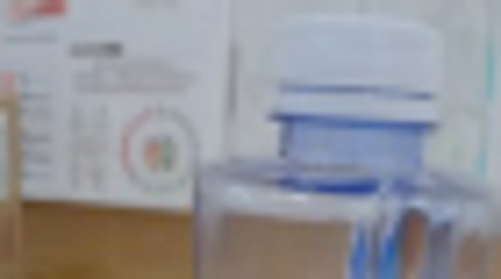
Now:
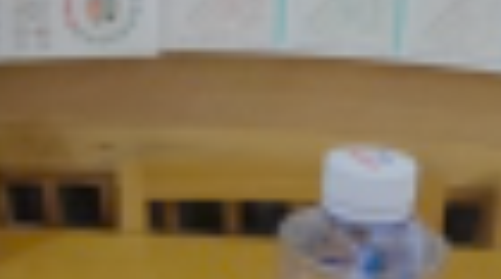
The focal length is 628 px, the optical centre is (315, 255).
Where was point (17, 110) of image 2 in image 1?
[71, 252]
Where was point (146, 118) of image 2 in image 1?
[204, 275]
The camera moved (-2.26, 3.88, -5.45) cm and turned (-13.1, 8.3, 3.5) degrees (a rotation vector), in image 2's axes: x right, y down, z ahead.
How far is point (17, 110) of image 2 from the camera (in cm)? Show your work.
In image 1: (71, 252)
Lens distortion: too large to triangulate
Depth ≈ 65.7 cm
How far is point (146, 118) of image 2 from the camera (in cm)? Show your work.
In image 1: (204, 275)
Lens distortion: too large to triangulate
Depth ≈ 66.9 cm
